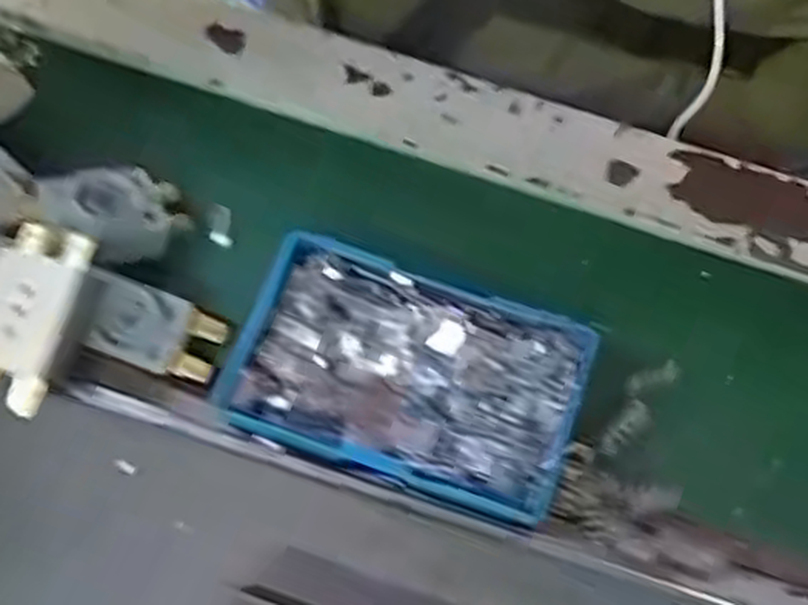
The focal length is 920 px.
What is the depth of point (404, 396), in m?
0.311
